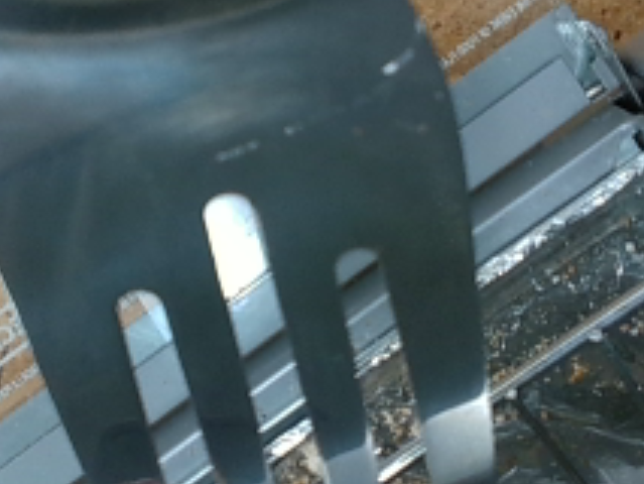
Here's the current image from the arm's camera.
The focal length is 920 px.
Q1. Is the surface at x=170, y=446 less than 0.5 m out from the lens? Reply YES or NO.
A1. YES.

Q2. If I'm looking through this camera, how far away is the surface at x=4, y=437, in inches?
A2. 9.3 in.

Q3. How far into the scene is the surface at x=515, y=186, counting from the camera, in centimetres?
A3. 21.2 cm.

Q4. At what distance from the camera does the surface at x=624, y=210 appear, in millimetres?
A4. 215 mm.

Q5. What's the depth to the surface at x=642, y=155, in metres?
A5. 0.204 m.

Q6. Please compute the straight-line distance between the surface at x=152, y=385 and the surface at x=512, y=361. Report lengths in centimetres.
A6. 9.2 cm.

